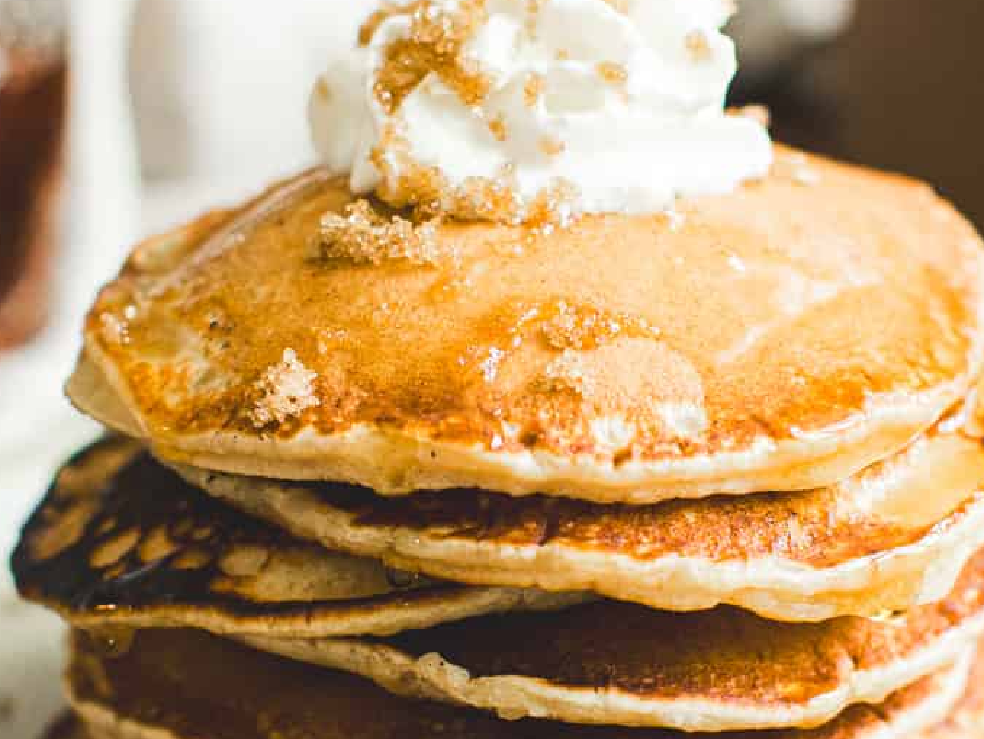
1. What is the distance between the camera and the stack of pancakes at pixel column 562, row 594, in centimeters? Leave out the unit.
40.5
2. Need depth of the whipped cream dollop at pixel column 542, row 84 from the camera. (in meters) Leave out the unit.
0.417
